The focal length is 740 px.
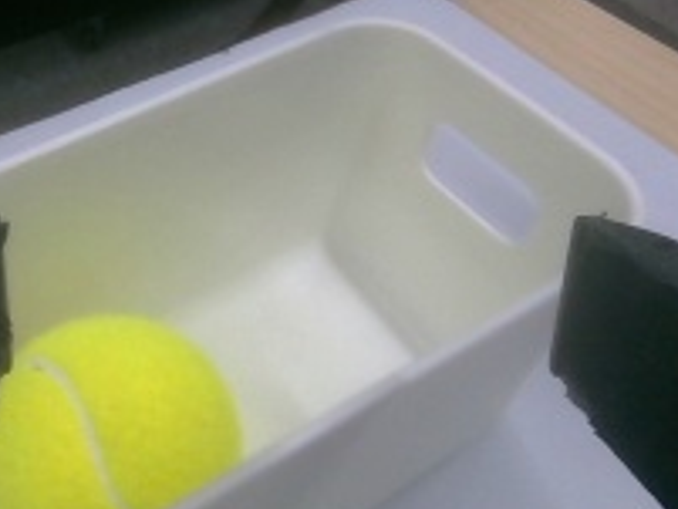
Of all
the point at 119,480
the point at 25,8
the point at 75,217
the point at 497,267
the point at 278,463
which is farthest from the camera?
the point at 25,8

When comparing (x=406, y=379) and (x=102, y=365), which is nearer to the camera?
(x=406, y=379)

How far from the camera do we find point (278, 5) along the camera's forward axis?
1.357 metres

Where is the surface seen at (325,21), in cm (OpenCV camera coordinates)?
(-0.7, -11.8, 36.8)

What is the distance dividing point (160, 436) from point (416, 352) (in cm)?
11.0

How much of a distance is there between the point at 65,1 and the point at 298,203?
112.0cm

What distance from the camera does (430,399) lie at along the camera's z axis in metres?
0.158

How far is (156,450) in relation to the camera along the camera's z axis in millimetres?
166

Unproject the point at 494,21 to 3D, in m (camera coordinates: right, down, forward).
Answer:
(0.086, -0.132, 0.426)

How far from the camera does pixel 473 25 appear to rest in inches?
15.39

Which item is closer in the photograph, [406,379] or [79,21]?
[406,379]

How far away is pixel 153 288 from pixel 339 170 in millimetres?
73

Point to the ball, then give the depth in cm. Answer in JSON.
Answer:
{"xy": [106, 436], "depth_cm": 16.2}

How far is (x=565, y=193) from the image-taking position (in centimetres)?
19.4

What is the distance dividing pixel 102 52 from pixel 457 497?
132.1cm

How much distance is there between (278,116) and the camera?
0.695 ft

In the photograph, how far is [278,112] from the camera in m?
0.211

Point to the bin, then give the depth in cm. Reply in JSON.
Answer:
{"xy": [345, 119], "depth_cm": 23.2}

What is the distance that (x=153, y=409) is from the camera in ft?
0.558
